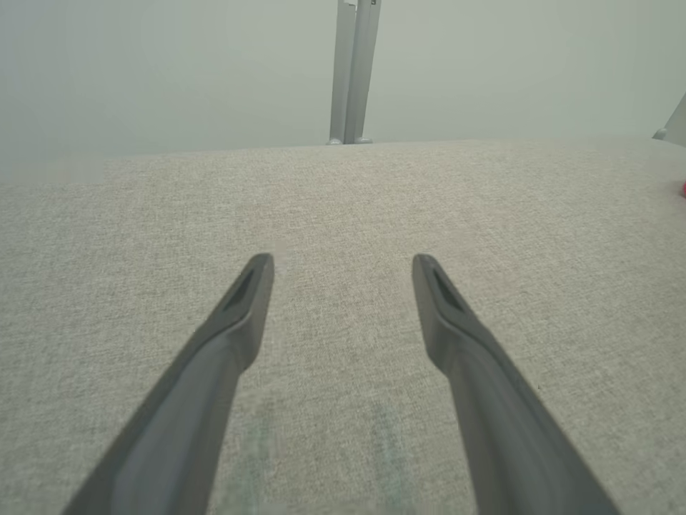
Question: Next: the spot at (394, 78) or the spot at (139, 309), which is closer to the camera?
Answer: spot at (139, 309)

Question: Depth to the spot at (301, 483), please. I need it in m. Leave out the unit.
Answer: 0.13

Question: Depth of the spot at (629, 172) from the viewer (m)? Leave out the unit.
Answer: 0.37

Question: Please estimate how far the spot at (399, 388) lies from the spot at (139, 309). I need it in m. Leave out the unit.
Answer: 0.13

